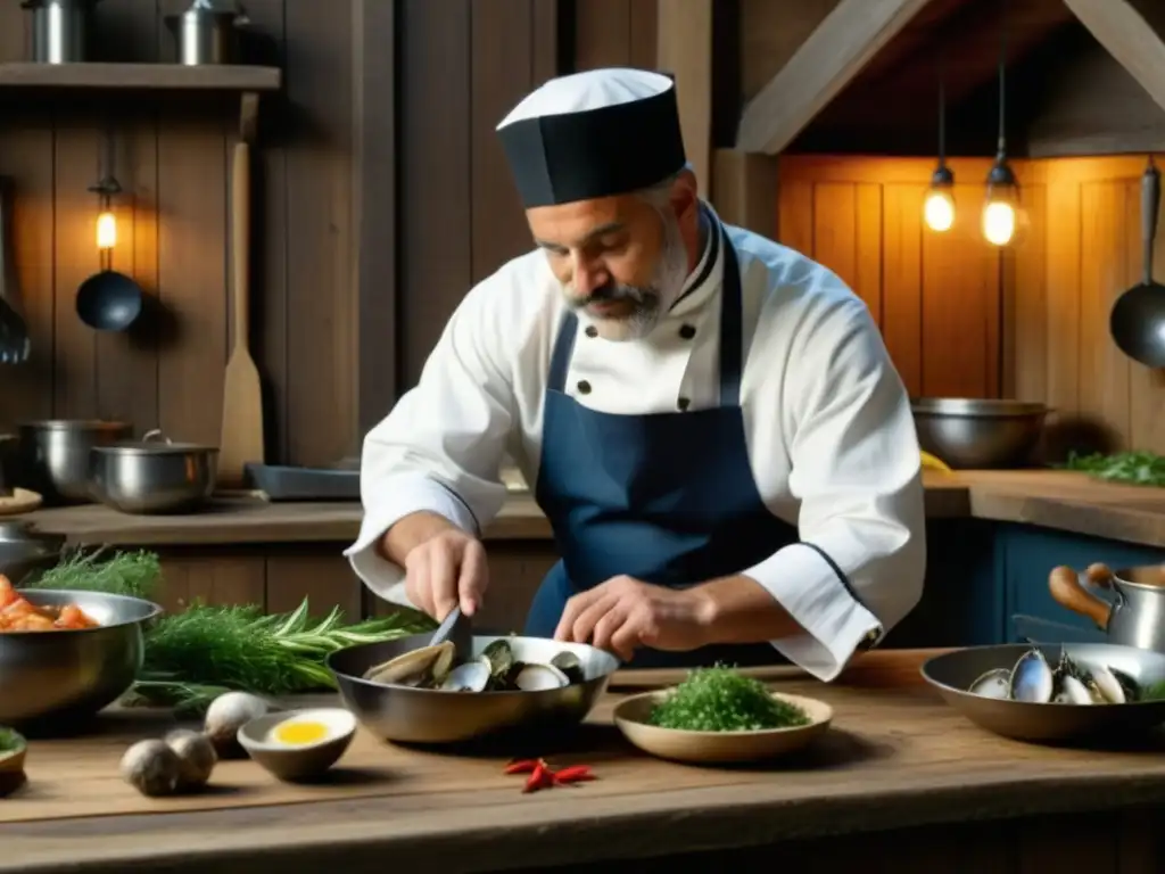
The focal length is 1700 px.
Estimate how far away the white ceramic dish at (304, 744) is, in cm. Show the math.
Edges: (237, 739), (357, 727)
Actual size ≈ 13.3 cm
Apparent size = √((357 - 237)² + (739 - 727)²) = 121 px
Depth = focal length · actual size / apparent size = 1700 · 13.3 / 121 = 186.9 cm
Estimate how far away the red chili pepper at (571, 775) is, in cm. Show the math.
Edges: (553, 777), (592, 771)
Actual size ≈ 4.5 cm
Apparent size = √((592 - 553)² + (777 - 771)²) = 39 px
Depth = focal length · actual size / apparent size = 1700 · 4.5 / 39 = 196.2 cm
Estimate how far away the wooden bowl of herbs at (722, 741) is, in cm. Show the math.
Edges: (612, 715), (828, 728)
Actual size ≈ 25.2 cm
Apparent size = √((828 - 612)² + (728 - 715)²) = 216 px
Depth = focal length · actual size / apparent size = 1700 · 25.2 / 216 = 198.3 cm
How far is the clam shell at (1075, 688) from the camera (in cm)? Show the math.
Edges: (1060, 698), (1094, 698)
Actual size ≈ 4.1 cm
Apparent size = 1094 - 1060 = 34 px
Depth = focal length · actual size / apparent size = 1700 · 4.1 / 34 = 205.0 cm
